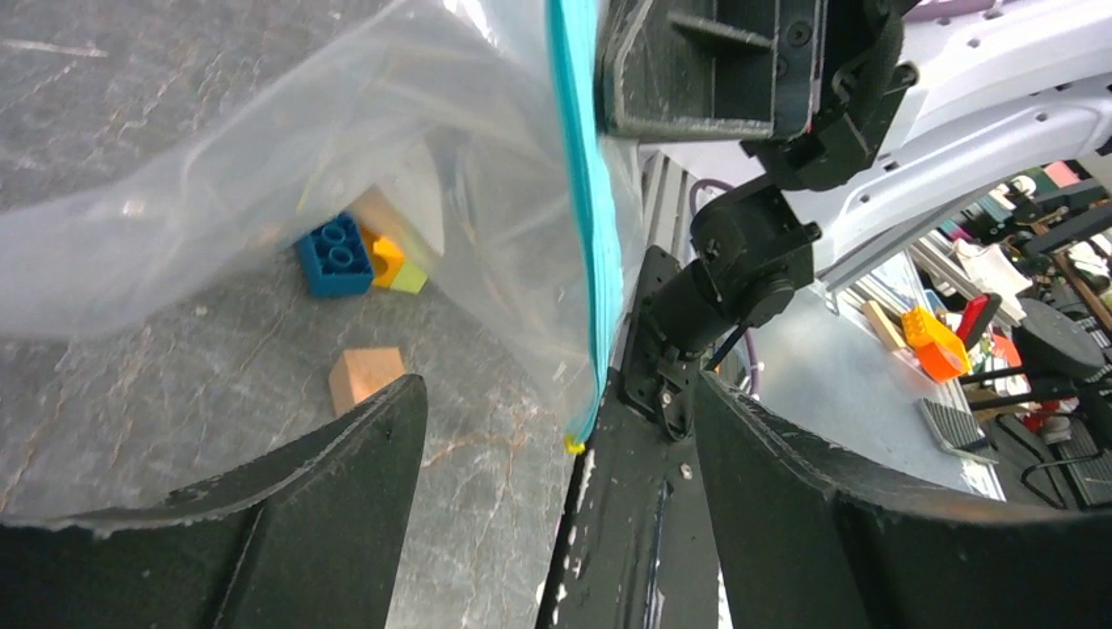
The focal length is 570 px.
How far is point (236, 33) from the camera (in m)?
0.408
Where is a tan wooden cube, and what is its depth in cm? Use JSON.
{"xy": [366, 375], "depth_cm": 28.1}
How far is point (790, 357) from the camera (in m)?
0.595
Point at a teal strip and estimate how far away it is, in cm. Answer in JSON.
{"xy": [585, 211], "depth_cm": 10.9}
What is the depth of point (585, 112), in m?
0.095
